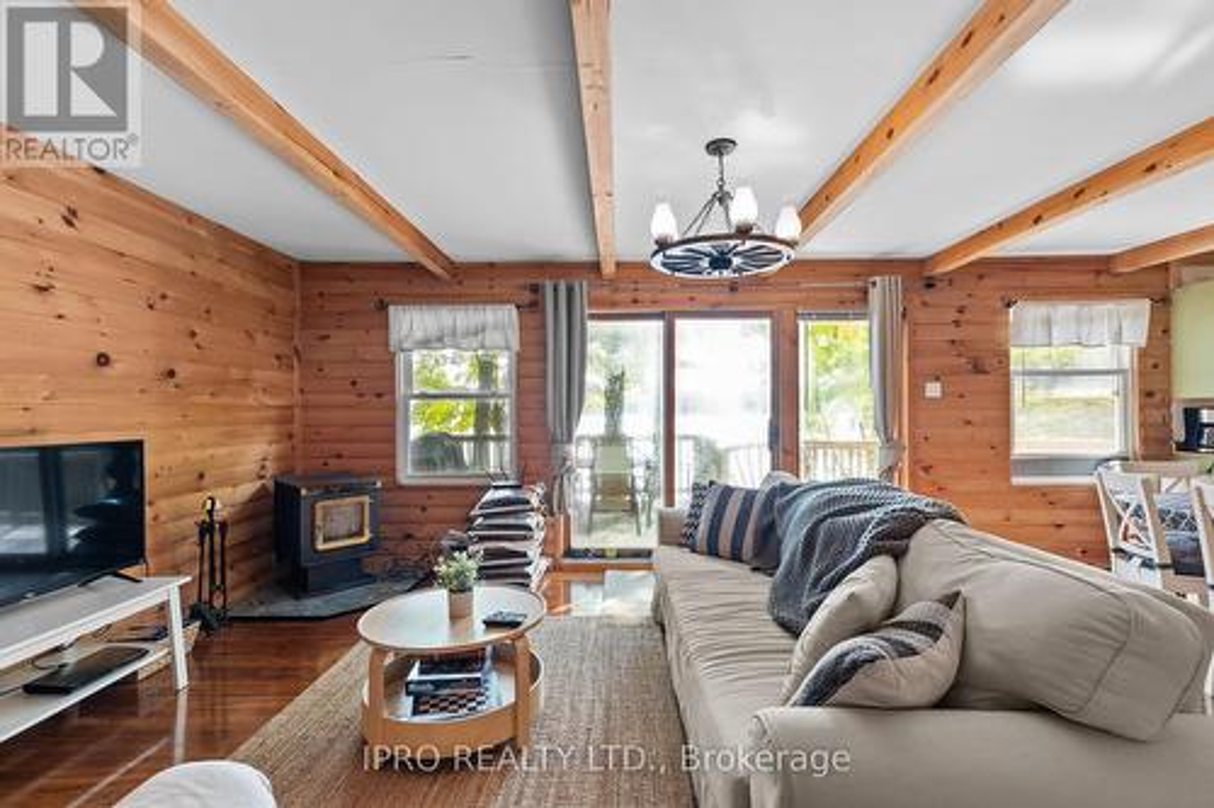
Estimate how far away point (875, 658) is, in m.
1.21
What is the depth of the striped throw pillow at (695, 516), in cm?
326.0
